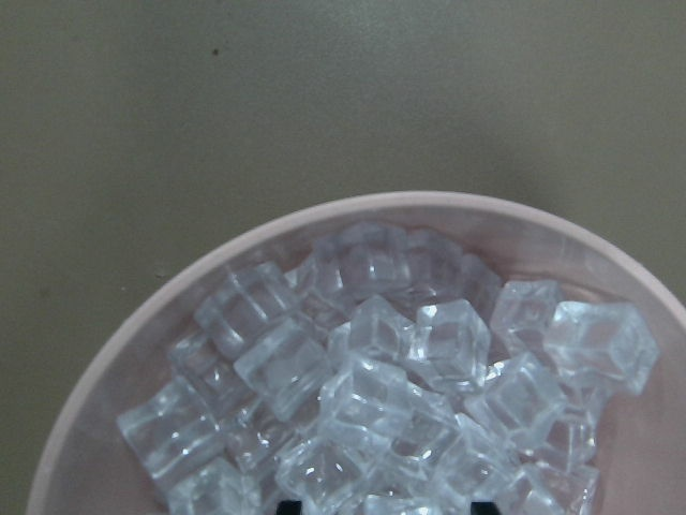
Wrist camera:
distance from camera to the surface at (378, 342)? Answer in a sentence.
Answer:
The surface at (378, 342) appears at a camera distance of 16.7 cm.
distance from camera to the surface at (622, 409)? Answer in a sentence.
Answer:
The surface at (622, 409) appears at a camera distance of 17.9 cm.
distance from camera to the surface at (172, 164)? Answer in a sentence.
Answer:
The surface at (172, 164) appears at a camera distance of 20.9 cm.
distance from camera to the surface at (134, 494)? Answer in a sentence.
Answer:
The surface at (134, 494) appears at a camera distance of 15.9 cm.
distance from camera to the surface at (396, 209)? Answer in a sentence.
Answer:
The surface at (396, 209) appears at a camera distance of 12.7 cm.
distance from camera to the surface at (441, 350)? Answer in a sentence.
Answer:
The surface at (441, 350) appears at a camera distance of 16.9 cm.
